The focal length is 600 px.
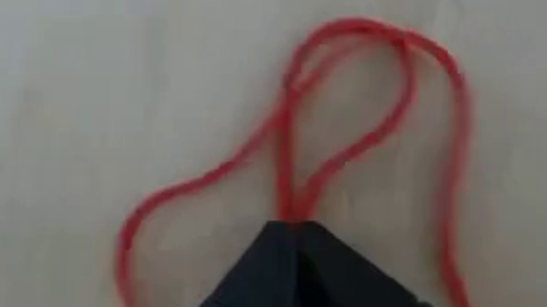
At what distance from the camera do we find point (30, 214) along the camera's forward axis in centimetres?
11.0

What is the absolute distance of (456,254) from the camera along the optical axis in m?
0.108

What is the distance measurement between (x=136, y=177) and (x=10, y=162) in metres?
0.025

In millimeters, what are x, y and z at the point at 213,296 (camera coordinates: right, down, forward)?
(-8, 18, 75)

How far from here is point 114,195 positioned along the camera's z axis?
110mm

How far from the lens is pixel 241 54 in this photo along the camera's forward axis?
0.110 meters

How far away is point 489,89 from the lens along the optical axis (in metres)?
0.109

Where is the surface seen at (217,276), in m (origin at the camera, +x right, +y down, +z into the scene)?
(-0.011, 0.023, 0.109)

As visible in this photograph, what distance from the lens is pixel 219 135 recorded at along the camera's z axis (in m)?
0.110

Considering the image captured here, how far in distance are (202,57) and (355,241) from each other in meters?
0.044

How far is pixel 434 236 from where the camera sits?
0.108 meters

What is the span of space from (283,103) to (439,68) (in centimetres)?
2.8

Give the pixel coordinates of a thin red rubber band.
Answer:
[333, 159]

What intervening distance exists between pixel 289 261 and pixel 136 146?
0.040m

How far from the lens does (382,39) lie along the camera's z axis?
109 millimetres
